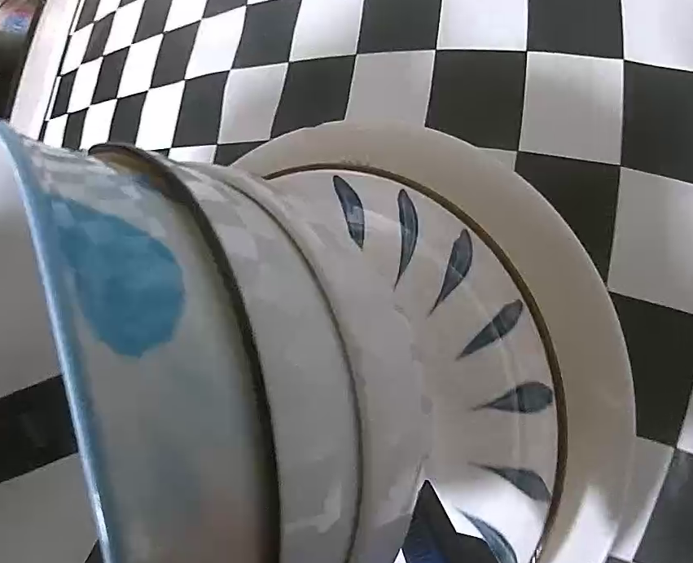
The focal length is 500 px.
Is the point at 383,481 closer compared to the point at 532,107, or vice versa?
the point at 383,481

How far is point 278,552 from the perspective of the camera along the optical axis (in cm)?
6.8

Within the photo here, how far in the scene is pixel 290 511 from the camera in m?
0.068

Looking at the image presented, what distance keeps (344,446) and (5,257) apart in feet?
0.365

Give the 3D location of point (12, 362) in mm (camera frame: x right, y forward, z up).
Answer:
(-107, 134, -23)

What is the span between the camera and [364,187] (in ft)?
0.519

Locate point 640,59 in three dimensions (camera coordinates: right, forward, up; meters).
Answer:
(0.109, 0.149, 0.086)

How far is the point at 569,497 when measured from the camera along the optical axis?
0.127 meters

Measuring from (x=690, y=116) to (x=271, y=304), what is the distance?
162mm

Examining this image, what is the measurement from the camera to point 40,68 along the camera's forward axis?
40.5 cm

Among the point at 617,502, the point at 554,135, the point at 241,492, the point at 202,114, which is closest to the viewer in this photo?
the point at 241,492

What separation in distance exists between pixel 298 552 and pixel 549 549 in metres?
0.098

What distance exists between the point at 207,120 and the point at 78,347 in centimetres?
23.8

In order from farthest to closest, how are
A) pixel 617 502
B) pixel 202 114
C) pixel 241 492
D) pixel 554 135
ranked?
pixel 202 114, pixel 554 135, pixel 617 502, pixel 241 492

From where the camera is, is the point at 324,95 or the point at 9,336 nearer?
the point at 9,336

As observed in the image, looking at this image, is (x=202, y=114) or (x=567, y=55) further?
(x=202, y=114)

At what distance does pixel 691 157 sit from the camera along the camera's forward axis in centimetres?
13.9

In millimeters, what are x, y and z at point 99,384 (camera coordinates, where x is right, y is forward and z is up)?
(-27, 50, -11)

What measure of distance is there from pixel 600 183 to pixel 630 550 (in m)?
0.128

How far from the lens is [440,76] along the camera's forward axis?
0.192 metres

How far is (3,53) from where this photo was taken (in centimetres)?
47.0

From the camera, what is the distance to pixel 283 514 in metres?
0.067

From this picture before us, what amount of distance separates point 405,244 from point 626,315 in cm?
7.9
